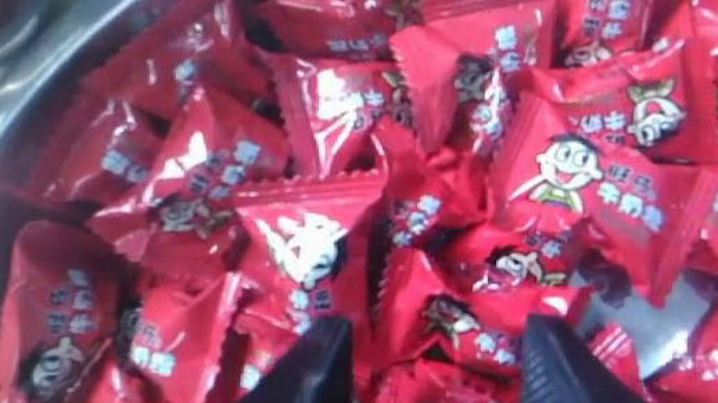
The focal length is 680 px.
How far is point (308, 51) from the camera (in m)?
0.156
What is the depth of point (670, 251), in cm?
13.3
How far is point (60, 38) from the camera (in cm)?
13.4
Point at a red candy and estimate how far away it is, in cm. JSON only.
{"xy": [171, 223], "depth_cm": 14.0}
